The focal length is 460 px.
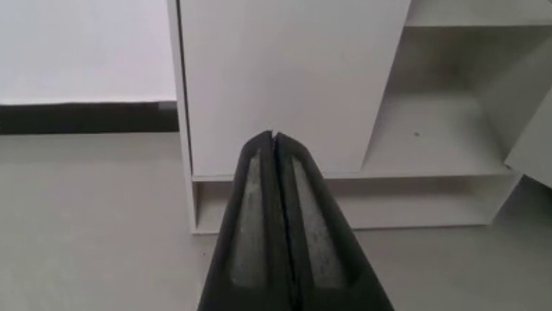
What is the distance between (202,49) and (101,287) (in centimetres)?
36.8

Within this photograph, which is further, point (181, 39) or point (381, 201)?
point (381, 201)

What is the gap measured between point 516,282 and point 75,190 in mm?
694

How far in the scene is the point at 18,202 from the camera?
0.686 meters

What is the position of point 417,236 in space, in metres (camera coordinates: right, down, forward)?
(0.217, 0.127, 0.725)

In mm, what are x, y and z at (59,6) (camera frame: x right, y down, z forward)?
(-331, -227, 659)

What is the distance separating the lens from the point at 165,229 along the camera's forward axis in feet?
2.240

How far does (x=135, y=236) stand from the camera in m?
0.667

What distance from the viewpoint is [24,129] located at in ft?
2.545

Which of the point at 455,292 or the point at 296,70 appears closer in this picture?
the point at 296,70

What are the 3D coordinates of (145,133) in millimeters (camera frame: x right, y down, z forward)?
(-245, -41, 818)

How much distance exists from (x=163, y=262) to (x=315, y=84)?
341mm

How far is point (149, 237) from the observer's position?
2.197 feet

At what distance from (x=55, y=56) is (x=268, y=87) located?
0.418 metres

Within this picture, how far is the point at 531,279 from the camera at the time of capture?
689 millimetres

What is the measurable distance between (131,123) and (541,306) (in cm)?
70.8

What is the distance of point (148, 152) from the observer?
788 millimetres

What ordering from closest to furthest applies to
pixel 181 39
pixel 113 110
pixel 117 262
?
pixel 181 39
pixel 117 262
pixel 113 110

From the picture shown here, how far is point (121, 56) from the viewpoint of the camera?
0.728 meters

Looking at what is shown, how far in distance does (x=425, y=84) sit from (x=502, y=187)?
19.7cm

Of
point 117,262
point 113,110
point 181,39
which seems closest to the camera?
point 181,39

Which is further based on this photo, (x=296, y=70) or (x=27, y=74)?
(x=27, y=74)

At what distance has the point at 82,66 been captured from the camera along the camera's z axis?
0.728 meters
